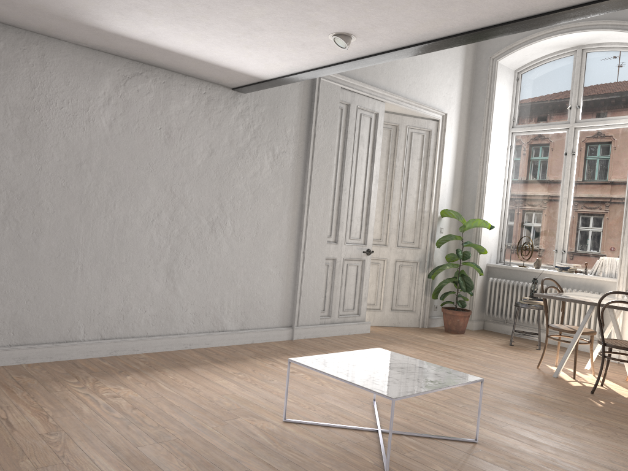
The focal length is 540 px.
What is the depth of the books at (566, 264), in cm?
699.2
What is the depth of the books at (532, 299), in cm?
674.2
